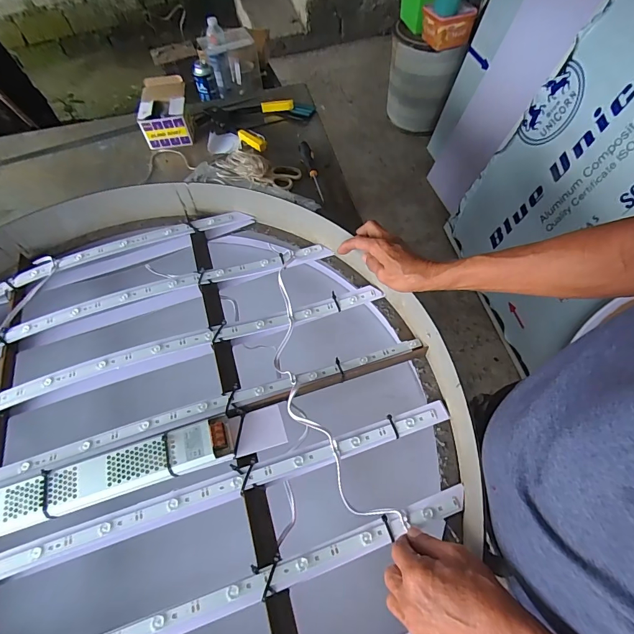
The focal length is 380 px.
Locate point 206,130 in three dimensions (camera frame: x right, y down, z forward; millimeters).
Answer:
(-298, -505, 1020)

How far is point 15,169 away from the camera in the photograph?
955 millimetres

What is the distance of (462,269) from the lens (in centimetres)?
48.0

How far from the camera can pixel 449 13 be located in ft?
5.507

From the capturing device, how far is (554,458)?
0.290 meters

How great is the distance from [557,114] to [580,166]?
0.209 m

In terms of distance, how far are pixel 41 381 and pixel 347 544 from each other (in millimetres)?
468

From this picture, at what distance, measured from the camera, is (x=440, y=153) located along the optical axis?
1.865 metres

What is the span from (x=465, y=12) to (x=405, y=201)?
836mm

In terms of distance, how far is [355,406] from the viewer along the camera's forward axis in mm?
589

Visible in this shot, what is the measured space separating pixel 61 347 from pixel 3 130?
1.586 meters

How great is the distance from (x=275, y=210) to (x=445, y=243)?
127.5cm

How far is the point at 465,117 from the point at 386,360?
5.589ft

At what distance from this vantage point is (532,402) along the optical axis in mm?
343

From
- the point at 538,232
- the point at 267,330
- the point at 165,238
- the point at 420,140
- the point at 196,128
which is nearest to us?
the point at 267,330

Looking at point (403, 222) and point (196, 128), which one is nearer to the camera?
point (196, 128)

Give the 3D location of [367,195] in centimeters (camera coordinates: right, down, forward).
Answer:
(26.5, -64.4, 200.2)

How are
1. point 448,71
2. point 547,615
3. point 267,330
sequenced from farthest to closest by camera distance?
1. point 448,71
2. point 267,330
3. point 547,615

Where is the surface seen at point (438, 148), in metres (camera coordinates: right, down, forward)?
(0.598, -0.831, 1.859)

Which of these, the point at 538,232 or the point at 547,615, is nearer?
the point at 547,615

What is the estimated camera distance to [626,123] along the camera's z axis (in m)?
1.044

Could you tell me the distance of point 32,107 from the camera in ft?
5.441

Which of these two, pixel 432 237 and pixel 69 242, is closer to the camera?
pixel 69 242
